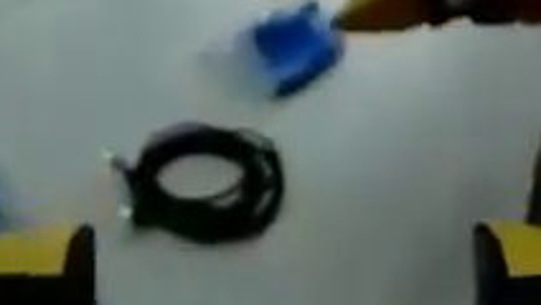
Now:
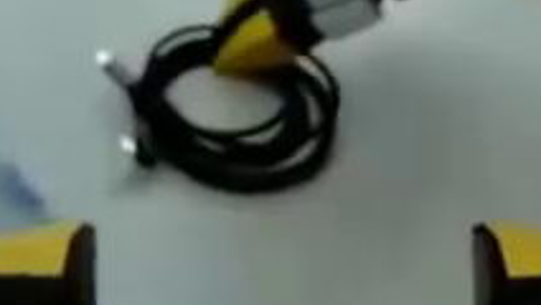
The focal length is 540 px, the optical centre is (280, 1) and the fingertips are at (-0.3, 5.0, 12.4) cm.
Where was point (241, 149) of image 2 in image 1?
[212, 211]
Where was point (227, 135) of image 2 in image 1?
[201, 201]
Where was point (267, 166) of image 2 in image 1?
[233, 221]
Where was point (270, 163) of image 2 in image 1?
[232, 219]
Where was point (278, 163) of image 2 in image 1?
[238, 219]
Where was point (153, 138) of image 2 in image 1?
[145, 208]
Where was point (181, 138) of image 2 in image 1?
[167, 207]
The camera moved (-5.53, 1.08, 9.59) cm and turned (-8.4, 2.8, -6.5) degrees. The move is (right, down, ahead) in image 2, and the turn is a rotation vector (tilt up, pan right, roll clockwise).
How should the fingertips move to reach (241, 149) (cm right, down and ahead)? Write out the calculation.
Same point in image 1: (212, 211)
Lens distortion: too large to triangulate
Depth ≈ 24.4 cm
Right of the camera ≈ -1.8 cm
Down from the camera ≈ 6.9 cm
From the fingertips = (right, down, depth) - fingertips = (-1.8, 6.9, 24.4) - (-0.3, 5.0, 12.4) = (-1.5, 1.9, 12.0) cm
Between the fingers? no
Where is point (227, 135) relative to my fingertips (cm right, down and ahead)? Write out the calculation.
Same point in image 1: (201, 201)
Lens distortion: too large to triangulate
Depth ≈ 24.7 cm
Right of the camera ≈ -2.5 cm
Down from the camera ≈ 6.3 cm
From the fingertips = (right, down, depth) - fingertips = (-2.5, 6.3, 24.7) - (-0.3, 5.0, 12.4) = (-2.2, 1.3, 12.3) cm
Between the fingers? no
